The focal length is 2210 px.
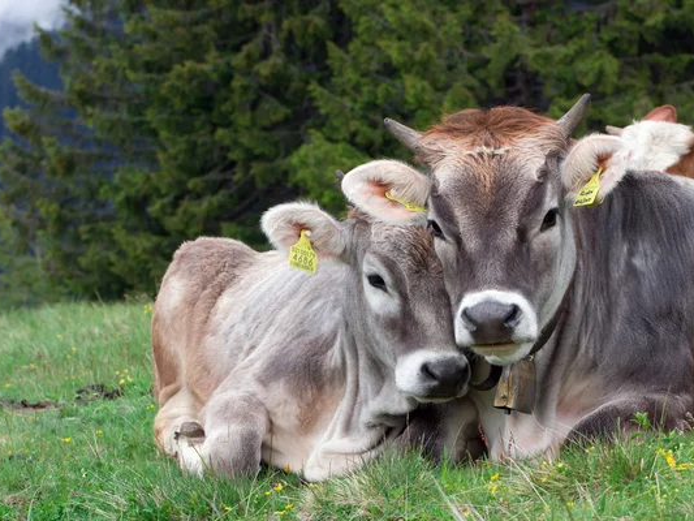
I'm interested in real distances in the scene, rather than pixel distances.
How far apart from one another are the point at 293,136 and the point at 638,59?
39.7ft

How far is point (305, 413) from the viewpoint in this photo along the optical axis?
1255cm

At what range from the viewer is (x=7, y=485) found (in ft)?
37.5

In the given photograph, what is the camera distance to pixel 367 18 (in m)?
45.0

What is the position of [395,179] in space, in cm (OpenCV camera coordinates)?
(24, -41, 1101)

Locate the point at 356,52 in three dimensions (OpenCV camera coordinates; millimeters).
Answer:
(188, -4291, 45622)

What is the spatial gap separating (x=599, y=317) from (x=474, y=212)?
123 centimetres

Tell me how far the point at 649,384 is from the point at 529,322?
1132 millimetres

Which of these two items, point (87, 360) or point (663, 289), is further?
point (87, 360)

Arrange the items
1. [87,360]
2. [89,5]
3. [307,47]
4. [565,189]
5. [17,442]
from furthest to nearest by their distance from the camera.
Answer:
1. [89,5]
2. [307,47]
3. [87,360]
4. [17,442]
5. [565,189]

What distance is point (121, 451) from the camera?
534 inches

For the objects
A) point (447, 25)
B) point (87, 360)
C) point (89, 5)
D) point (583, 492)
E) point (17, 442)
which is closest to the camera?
point (583, 492)

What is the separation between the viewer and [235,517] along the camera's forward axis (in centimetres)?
994

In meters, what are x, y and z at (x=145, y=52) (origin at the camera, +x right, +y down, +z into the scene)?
(-5.15, -5.30, 56.34)

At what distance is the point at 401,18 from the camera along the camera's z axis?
41858 mm

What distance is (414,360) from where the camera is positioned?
11.1m

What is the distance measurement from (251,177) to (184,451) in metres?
42.7

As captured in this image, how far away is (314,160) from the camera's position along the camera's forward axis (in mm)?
42843

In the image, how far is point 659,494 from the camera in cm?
831

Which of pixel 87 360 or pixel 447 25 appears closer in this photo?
pixel 87 360

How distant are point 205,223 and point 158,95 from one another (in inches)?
175

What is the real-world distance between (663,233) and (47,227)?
54.0 metres

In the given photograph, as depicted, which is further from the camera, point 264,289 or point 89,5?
point 89,5
